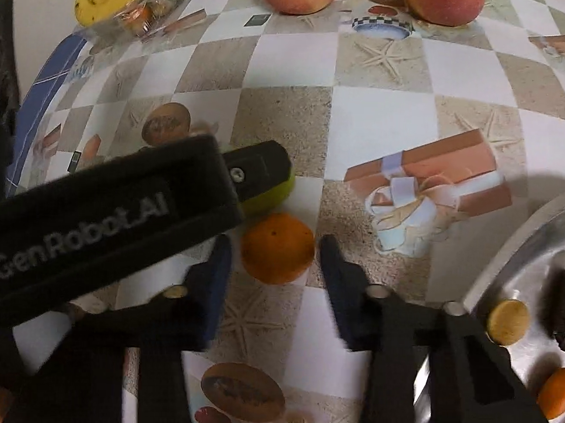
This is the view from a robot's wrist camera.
**Planning a pinch grasp on the orange at column 277, row 248: how wide is it? No need to be exact.**
0.04 meters

**depth from camera for the orange at column 277, row 248
No need to be exact.**
0.12 meters

